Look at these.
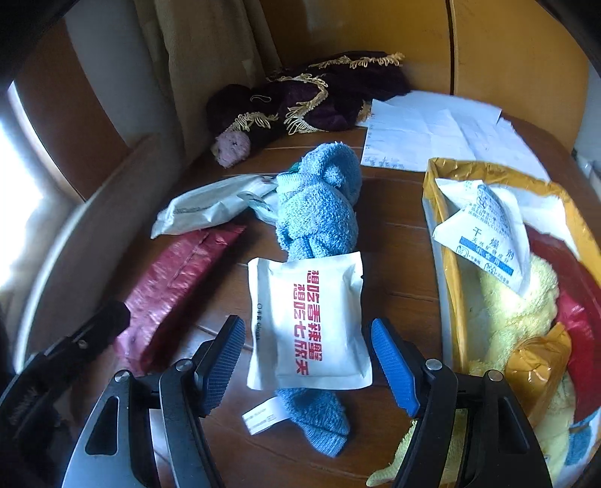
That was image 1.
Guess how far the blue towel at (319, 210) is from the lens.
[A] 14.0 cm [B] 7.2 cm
[A]
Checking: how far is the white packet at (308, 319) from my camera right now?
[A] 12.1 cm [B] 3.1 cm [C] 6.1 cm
[A]
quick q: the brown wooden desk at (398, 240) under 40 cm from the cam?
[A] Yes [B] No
[A]
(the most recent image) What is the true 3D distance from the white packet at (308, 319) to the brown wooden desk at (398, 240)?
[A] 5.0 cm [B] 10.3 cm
[B]
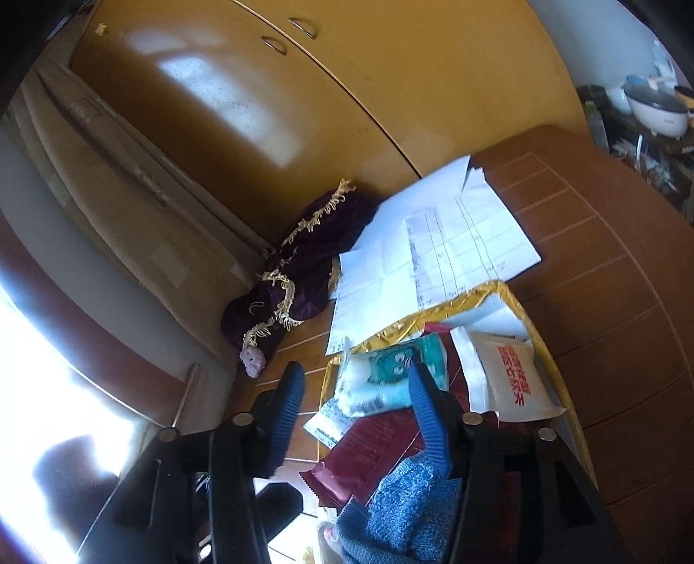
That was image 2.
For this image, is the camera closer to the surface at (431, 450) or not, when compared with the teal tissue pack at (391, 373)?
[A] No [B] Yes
[B]
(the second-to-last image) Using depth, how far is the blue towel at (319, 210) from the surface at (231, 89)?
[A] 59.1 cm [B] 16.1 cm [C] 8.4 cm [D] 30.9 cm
[D]
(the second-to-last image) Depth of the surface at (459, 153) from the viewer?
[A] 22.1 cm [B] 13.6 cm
[A]
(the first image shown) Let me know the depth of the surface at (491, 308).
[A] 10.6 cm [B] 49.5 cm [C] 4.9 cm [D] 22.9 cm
[A]
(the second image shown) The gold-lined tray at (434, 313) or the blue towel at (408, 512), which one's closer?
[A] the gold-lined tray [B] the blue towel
[B]
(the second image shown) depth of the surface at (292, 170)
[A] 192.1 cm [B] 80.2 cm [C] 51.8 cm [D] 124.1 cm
[C]
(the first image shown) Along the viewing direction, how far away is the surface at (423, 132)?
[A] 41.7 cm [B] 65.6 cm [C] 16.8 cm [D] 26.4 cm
[D]
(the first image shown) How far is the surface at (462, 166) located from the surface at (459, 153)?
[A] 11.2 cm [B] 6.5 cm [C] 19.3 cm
[A]
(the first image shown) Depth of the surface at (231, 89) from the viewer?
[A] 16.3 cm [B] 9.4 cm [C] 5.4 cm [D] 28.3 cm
[D]
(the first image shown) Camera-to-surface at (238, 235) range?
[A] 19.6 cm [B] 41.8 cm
[A]
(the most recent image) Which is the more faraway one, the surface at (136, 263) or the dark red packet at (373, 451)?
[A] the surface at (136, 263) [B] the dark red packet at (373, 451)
[A]
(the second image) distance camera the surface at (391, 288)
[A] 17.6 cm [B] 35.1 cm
[B]
